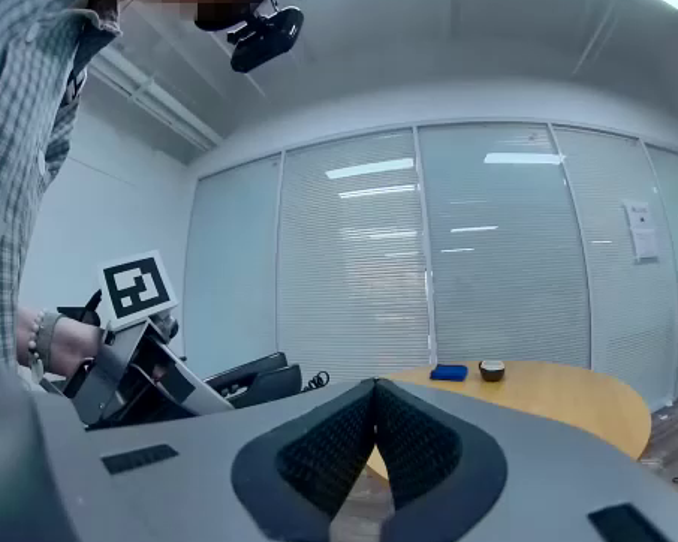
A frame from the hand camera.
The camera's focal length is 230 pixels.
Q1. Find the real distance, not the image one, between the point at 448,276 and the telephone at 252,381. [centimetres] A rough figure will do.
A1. Just about 126 cm.

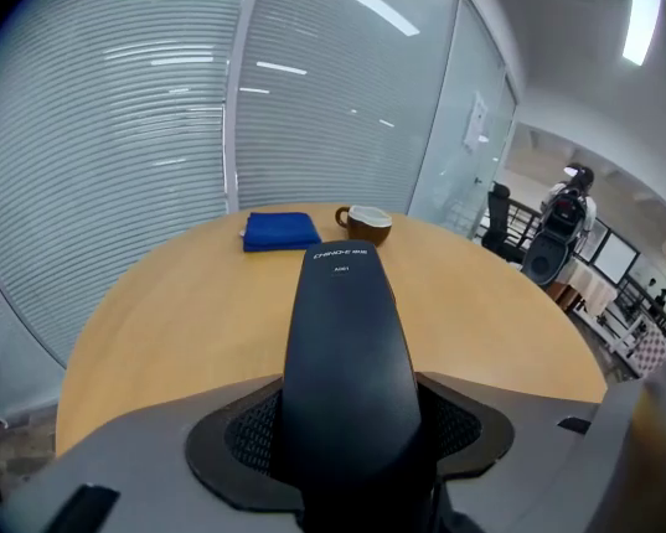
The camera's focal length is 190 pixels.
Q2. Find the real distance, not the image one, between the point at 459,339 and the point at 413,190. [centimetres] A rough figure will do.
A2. Just about 117 cm.

